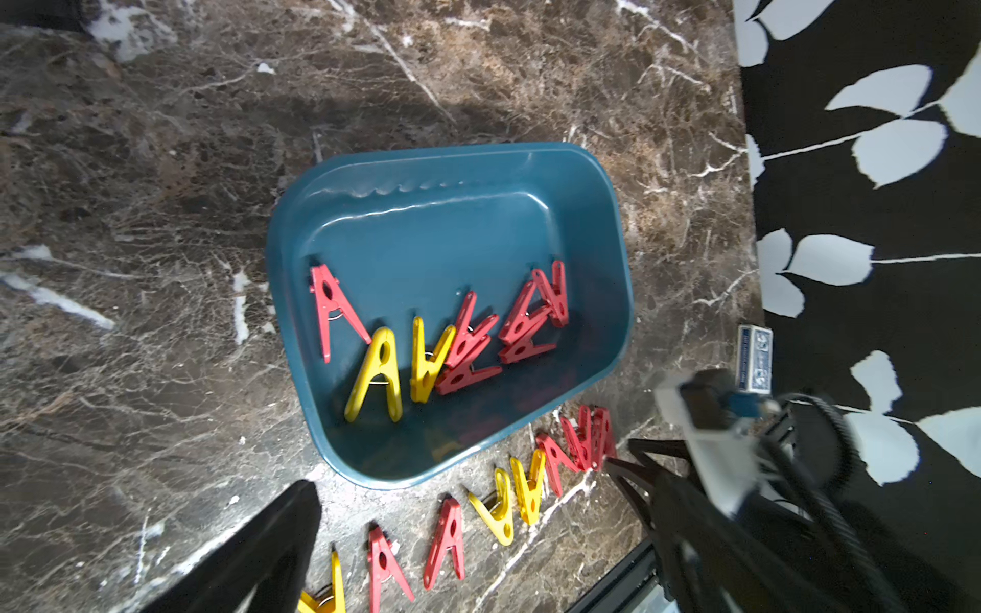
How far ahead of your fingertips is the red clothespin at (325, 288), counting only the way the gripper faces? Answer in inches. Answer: Looks like 5.2 inches.
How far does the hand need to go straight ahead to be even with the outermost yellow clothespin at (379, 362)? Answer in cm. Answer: Approx. 12.0 centimeters.
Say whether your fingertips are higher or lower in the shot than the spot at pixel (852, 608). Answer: In the shot, the fingertips appear higher than the spot at pixel (852, 608).
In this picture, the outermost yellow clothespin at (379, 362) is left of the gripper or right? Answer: Should be left.
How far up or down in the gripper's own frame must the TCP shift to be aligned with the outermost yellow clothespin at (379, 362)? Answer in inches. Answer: Move the gripper 1.9 inches down.
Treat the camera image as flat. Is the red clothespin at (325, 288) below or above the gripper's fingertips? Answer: The red clothespin at (325, 288) appears above the gripper's fingertips in the camera image.
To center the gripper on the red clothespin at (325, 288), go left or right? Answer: Easy: left.
